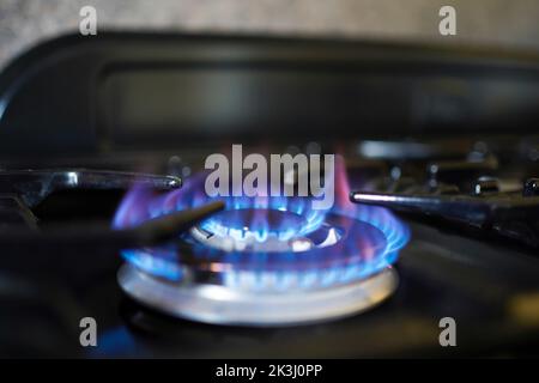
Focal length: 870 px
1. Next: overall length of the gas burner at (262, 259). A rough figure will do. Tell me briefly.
Around 13 cm, longest side.
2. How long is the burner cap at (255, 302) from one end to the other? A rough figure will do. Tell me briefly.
close to 12 cm
